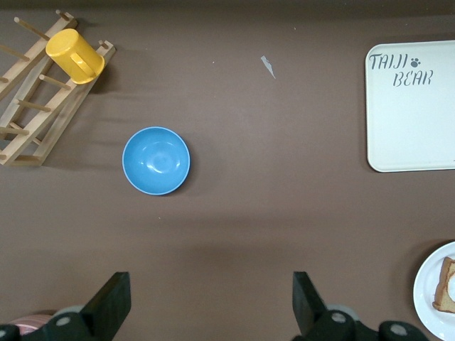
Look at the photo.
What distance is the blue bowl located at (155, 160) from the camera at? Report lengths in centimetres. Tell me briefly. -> I'd say 57.6 centimeters.
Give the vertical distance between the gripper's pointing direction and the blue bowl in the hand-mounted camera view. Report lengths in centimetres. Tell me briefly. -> The blue bowl is 5.4 centimeters up.
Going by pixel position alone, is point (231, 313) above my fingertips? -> No.
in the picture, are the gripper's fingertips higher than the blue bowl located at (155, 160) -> No.
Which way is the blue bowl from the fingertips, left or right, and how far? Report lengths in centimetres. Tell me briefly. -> My estimate is 14.6 centimeters to the left.
